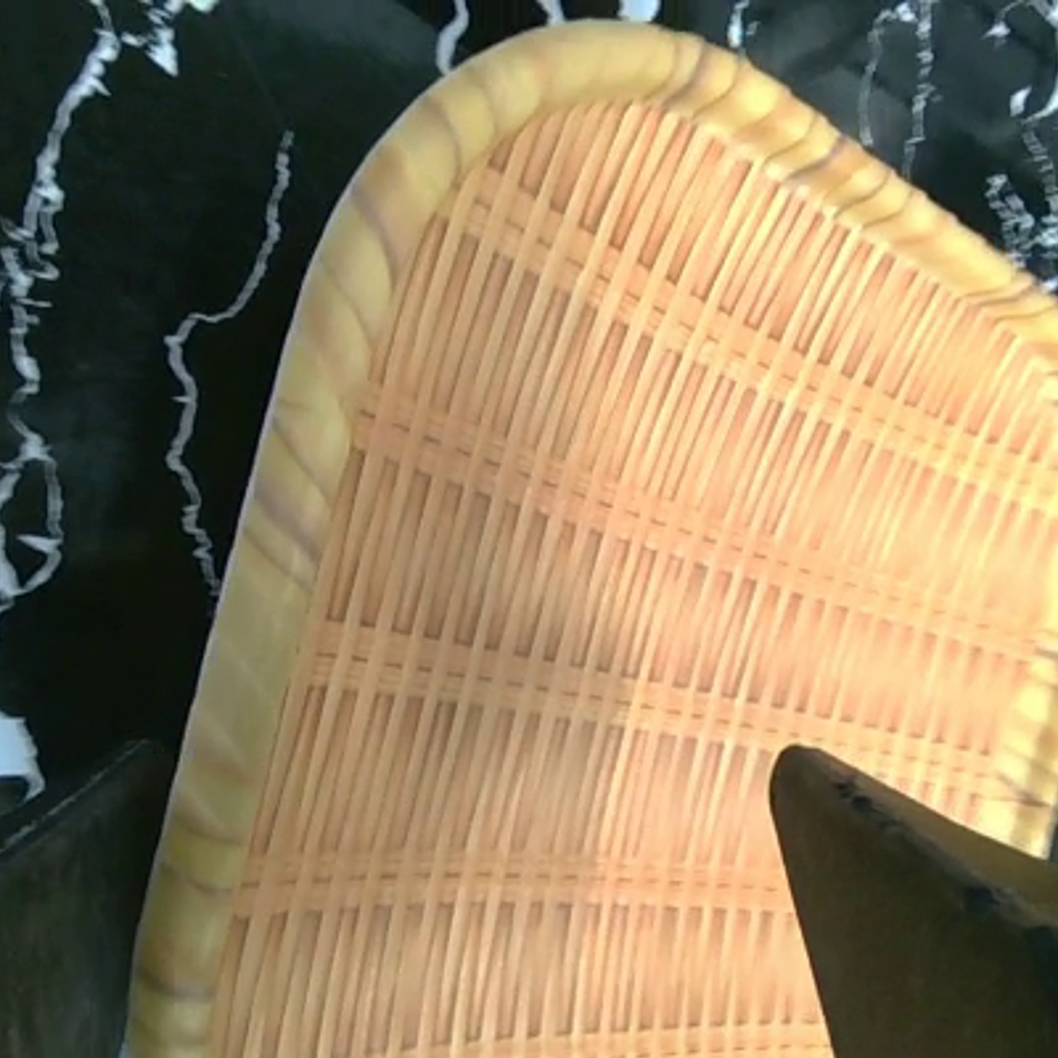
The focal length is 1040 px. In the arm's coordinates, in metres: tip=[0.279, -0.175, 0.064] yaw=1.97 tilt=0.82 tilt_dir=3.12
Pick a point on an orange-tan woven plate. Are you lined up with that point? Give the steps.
Orange-tan woven plate: at (683, 461)
Spot straight below the gripper: (423, 742)
Gap right in the image ~ 0.052 m
Gap up in the image ~ 0.048 m
Image right, in the arm's axes = (cos(yaw), sin(yaw)) = (cos(1.97), sin(1.97)) = (-0.389, 0.921)
Image up, in the arm's axes = (-sin(yaw), cos(yaw)) = (-0.921, -0.389)
Move = gap right * image right + gap up * image up = 0.052 * (-0.389, 0.921) + 0.048 * (-0.921, -0.389) = (-0.064, 0.029) m
New position = tip + move = (0.279, -0.175) + (-0.064, 0.029) = (0.215, -0.146) m
Length of the move = sqrt((-0.064)**2 + 0.029**2) = 0.070 m
Lined up (within 0.02 m)? 0.070 >= 0.02, so no
